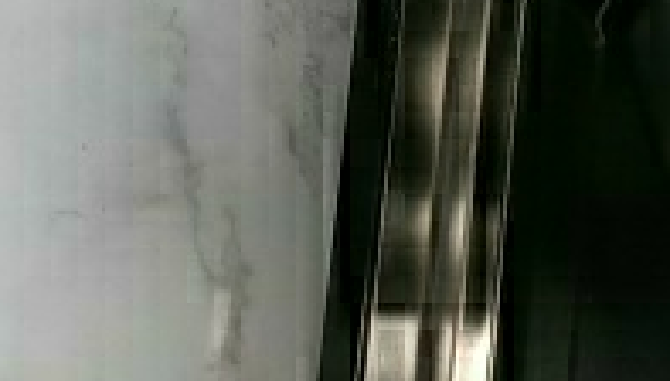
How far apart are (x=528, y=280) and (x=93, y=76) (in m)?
0.12

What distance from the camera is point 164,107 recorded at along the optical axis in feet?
0.87

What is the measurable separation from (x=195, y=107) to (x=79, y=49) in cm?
3.0

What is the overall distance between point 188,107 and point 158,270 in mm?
41

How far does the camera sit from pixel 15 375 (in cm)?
25.4

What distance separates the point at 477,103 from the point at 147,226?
0.286 feet

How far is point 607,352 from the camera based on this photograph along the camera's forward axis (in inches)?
10.18

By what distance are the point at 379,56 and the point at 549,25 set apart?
1.64 inches

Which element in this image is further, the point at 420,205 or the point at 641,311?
the point at 641,311

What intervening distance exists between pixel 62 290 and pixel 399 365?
8.4 cm

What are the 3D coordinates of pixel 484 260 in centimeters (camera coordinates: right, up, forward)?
(3.4, -1.6, 23.7)

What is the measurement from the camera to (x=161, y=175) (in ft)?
0.87

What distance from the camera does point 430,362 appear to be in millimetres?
233

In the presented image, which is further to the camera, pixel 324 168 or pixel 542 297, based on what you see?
pixel 324 168

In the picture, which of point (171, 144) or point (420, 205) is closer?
point (420, 205)

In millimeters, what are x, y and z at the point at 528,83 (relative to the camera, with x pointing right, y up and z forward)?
(45, 25, 241)

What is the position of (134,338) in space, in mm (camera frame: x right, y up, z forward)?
(-49, -36, 261)

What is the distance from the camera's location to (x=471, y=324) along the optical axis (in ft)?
0.76

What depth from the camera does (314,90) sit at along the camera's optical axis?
0.900 ft

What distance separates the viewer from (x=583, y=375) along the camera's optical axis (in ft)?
0.84

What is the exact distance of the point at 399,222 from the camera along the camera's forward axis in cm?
23.7
